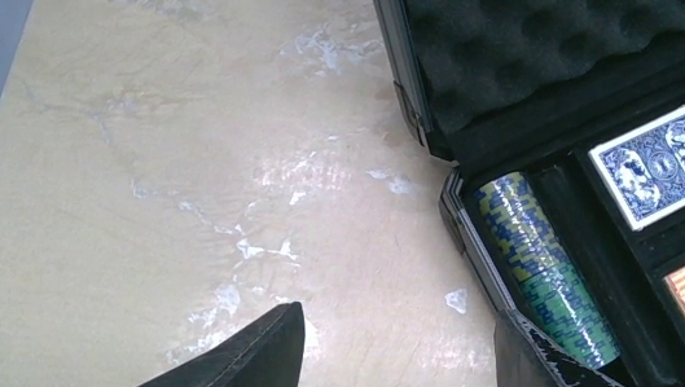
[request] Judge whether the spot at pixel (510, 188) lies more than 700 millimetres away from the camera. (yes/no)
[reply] no
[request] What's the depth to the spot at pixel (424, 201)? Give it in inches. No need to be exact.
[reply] about 16 inches
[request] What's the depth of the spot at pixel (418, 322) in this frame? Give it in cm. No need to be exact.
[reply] about 37 centimetres
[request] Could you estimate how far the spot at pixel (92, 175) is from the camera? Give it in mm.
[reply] about 418 millimetres
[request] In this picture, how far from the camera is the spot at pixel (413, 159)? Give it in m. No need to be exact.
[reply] about 0.41 metres
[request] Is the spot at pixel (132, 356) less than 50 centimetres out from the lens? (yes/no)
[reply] yes
